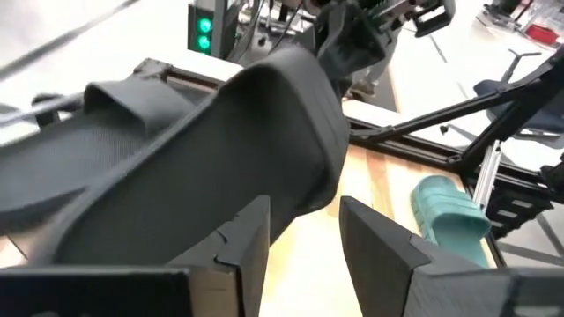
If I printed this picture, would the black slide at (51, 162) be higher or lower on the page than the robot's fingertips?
higher
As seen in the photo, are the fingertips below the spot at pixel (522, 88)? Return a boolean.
true
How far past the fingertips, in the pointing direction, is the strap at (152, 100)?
0.164 m
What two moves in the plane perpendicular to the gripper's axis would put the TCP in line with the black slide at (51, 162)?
0.194 m to the left, then 0.022 m down
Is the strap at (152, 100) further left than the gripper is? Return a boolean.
true
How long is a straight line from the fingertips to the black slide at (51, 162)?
0.225 m
